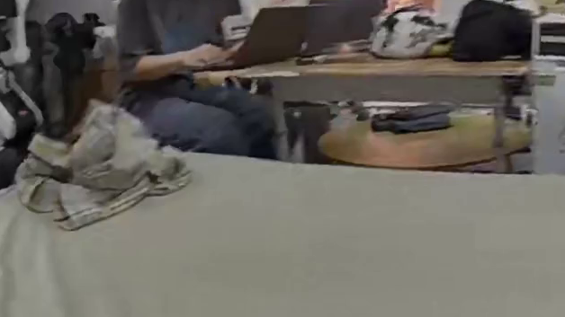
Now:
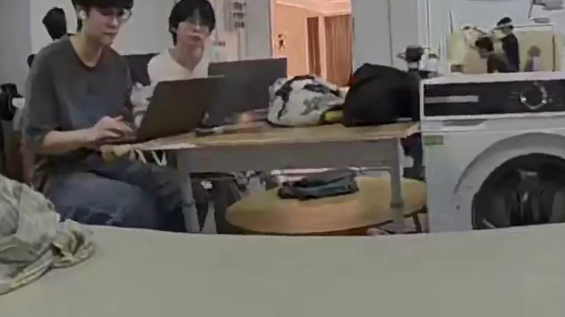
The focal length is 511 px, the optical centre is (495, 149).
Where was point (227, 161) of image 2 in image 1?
[322, 90]
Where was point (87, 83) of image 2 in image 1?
[177, 10]
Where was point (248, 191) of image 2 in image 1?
[339, 122]
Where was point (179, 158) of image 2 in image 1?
[274, 86]
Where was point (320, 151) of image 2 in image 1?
[423, 84]
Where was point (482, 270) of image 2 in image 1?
out of view
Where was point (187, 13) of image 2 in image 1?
out of view
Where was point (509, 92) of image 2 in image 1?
out of view
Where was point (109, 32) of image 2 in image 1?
out of view
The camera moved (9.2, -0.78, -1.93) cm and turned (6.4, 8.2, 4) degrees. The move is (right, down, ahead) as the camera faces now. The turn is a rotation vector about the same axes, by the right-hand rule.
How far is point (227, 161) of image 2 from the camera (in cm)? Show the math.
Match in image 1: (322, 90)
Lens distortion: too large to triangulate
Estimated depth ≈ 145.2 cm
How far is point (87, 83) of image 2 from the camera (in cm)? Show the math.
Match in image 1: (177, 10)
Lens distortion: too large to triangulate
Estimated depth ≈ 140.2 cm
